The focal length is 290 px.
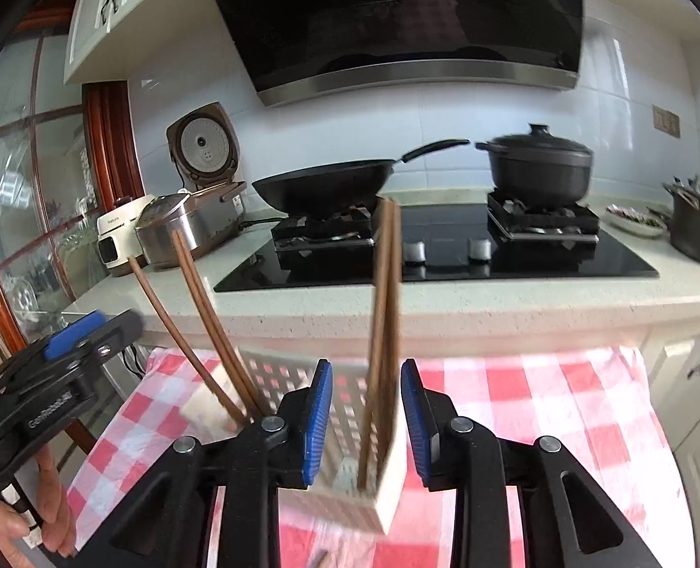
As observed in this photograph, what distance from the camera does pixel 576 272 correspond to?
1.141ft

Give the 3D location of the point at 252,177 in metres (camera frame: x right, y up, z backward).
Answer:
(-0.336, 0.367, -0.923)

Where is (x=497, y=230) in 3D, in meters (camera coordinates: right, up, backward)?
(0.297, 0.113, -0.537)

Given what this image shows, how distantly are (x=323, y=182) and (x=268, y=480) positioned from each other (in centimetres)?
48.1

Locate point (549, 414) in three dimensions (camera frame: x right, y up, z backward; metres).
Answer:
(0.231, -0.150, -0.259)

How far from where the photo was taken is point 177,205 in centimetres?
61.7

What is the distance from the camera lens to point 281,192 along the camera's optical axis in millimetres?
522

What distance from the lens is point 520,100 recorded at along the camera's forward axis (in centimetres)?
62.6

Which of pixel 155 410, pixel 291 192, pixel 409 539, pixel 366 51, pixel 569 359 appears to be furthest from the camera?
pixel 366 51

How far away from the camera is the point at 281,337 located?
0.403 m

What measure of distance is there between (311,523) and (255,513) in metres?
0.240

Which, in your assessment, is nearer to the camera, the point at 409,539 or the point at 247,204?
the point at 409,539

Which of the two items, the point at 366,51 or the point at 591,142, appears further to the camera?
the point at 591,142

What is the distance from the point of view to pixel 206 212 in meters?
0.699

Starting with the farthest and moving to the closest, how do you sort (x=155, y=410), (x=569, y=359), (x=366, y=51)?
(x=366, y=51)
(x=155, y=410)
(x=569, y=359)

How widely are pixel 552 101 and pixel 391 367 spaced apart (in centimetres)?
93.4

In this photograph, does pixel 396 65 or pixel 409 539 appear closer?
pixel 409 539

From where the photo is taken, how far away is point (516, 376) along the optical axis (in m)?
0.325

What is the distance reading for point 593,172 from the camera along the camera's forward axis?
0.657 meters

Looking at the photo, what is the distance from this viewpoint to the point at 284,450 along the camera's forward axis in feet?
0.231

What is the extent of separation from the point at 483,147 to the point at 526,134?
0.100m

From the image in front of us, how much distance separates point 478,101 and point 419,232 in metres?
0.488

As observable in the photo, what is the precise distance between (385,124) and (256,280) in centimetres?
59.2
